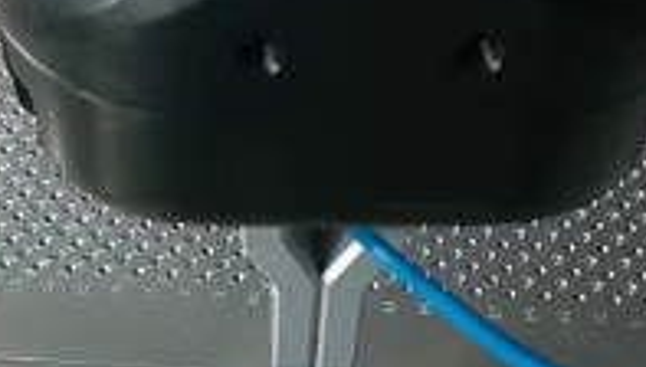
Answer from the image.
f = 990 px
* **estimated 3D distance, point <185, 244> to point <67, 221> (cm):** 7.6
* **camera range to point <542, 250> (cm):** 61.9
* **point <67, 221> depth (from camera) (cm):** 60.6
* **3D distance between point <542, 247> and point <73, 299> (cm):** 28.4
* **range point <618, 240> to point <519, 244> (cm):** 6.2
